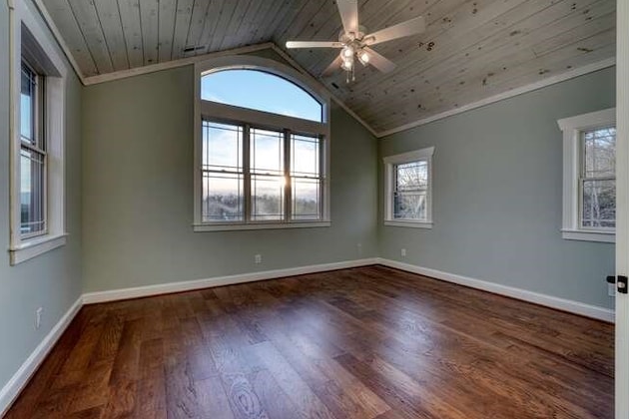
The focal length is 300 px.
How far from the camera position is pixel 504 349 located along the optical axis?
2.42m

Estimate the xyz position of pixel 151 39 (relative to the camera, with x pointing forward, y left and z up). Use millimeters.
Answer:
(3209, 1752, 1826)

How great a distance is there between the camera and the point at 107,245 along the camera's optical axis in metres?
3.59

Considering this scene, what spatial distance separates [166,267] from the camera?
391cm

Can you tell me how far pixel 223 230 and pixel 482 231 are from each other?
3619 millimetres

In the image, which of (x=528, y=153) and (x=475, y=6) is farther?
(x=528, y=153)

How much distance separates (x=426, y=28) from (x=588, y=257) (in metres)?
2.98

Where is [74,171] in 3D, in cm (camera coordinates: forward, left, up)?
(314, 253, 40)

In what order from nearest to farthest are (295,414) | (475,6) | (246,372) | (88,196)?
(295,414) < (246,372) < (475,6) < (88,196)

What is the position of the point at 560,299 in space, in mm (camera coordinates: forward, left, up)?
(3336, -2724, -1001)

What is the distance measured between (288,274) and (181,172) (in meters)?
2.21

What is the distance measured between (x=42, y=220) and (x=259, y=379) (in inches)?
90.1

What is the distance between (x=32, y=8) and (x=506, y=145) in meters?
4.79

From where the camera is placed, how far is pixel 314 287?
166 inches

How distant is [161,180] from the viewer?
12.7 feet

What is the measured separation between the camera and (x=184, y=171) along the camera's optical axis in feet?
13.1

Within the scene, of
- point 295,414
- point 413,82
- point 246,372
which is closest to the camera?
point 295,414

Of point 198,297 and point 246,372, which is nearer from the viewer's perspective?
point 246,372

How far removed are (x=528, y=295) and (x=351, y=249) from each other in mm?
2692

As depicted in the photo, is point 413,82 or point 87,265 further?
point 413,82

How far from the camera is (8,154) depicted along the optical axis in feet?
5.80

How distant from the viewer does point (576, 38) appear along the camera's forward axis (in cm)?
285

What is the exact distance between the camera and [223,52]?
13.8 feet
